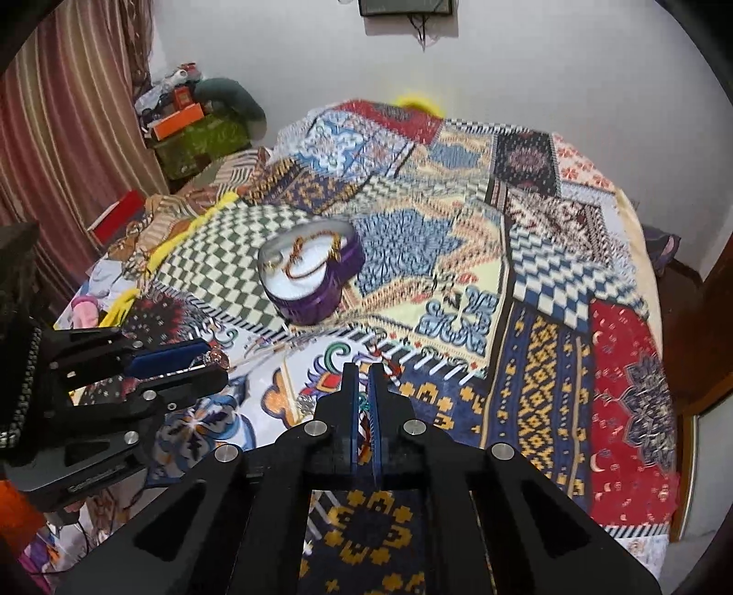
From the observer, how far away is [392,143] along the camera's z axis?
1.697ft

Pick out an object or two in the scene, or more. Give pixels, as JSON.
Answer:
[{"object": "red cord bracelet", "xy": [311, 271]}]

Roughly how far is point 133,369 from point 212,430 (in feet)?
0.207

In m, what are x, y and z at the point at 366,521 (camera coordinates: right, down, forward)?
(0.005, 0.106, 0.106)

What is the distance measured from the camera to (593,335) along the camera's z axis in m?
0.177

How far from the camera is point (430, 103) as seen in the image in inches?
41.19

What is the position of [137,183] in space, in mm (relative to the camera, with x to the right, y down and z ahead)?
(-1369, -745, 1249)

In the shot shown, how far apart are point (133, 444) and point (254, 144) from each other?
193.4 centimetres

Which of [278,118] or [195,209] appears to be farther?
[278,118]

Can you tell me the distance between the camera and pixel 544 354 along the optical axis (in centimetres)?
17.4

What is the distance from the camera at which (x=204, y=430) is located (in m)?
0.149

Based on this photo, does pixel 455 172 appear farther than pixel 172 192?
No

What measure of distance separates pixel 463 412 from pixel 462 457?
0.097 metres

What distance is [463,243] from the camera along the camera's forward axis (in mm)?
242

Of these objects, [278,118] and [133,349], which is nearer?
[133,349]

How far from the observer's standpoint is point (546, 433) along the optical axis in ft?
0.436

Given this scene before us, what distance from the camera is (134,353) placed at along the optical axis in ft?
0.414

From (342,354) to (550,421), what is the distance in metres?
0.149
